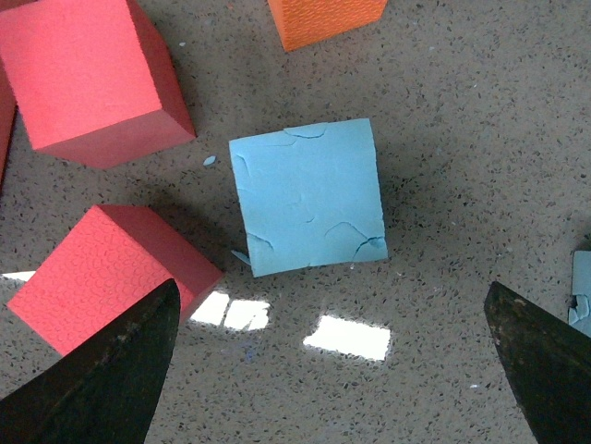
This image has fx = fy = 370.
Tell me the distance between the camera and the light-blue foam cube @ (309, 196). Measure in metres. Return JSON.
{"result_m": 0.155}
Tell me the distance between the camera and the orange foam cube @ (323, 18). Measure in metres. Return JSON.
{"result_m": 0.192}
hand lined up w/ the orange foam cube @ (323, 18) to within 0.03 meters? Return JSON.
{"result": false}
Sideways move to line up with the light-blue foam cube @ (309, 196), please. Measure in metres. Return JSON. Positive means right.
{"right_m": -0.004}
